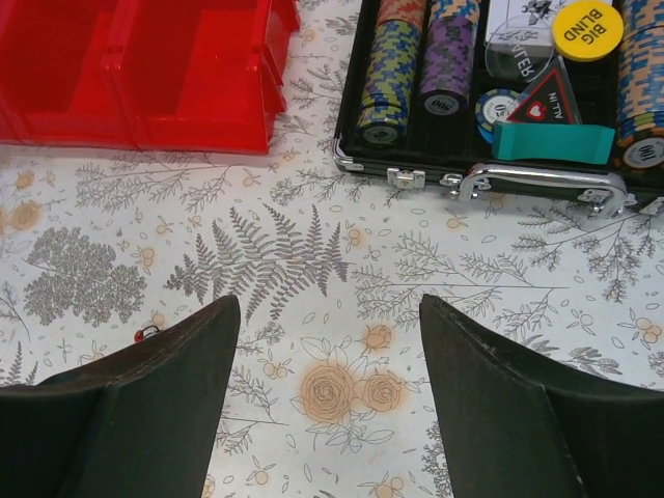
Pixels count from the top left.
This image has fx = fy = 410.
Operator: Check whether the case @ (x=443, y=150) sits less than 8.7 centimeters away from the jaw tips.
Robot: No
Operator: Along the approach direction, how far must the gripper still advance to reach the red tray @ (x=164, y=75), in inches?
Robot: 10.8 inches more.
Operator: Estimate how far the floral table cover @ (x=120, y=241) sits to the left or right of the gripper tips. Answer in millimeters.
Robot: Something like 189 millimeters to the left.
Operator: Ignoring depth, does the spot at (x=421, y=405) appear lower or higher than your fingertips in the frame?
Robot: The spot at (x=421, y=405) is lower in the frame.
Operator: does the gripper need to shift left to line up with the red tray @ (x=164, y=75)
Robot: Yes
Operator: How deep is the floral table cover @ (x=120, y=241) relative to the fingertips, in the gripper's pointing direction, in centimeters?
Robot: Estimated 16.0 centimeters.
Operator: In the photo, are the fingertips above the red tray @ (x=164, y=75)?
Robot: No.
